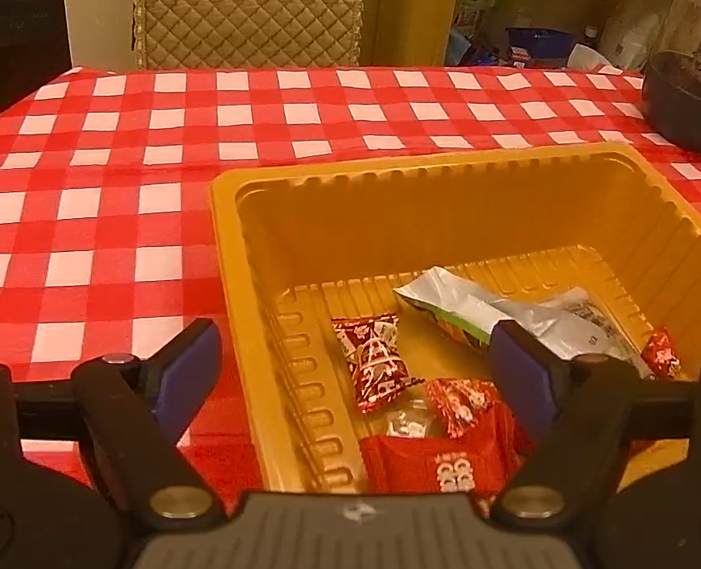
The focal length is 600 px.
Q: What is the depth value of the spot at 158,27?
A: Approximately 978 mm
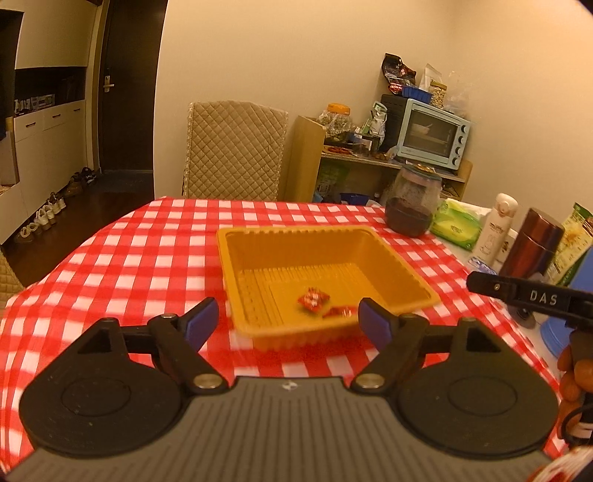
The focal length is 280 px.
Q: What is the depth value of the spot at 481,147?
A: Approximately 1163 mm
